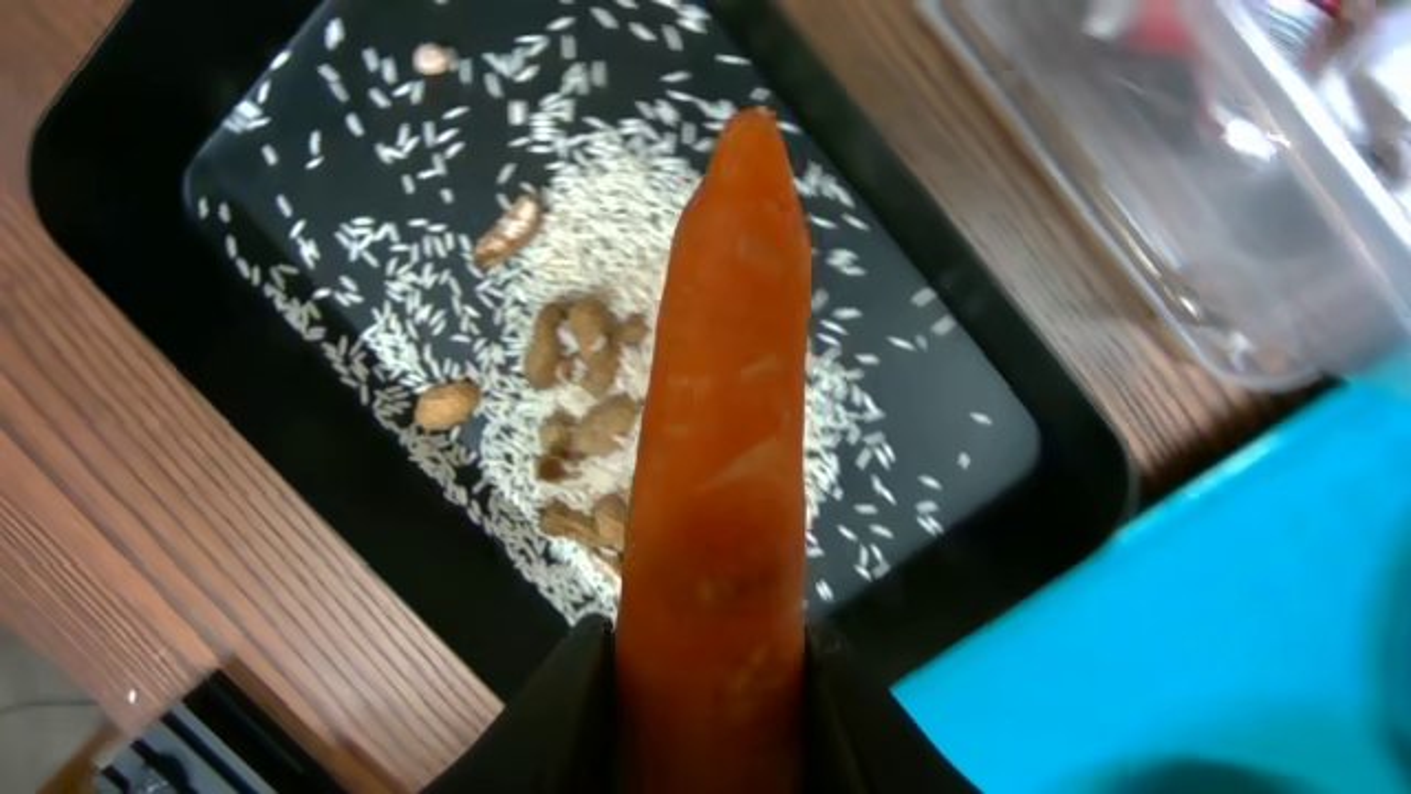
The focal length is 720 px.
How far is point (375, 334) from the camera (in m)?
0.234
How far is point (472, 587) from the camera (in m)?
0.255
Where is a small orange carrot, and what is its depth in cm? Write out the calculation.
Position in the image: (717, 420)
Opposite edges: (637, 449), (803, 453)
Apparent size = sqrt((803 - 637)^2 + (453 - 449)^2) = 166 px
True size: about 2.1 cm
Distance = focal length * true size / apparent size = 720 * 2.1 / 166 = 9.1 cm
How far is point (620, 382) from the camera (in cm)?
21.6
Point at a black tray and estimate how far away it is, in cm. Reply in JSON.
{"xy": [133, 221], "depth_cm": 23.3}
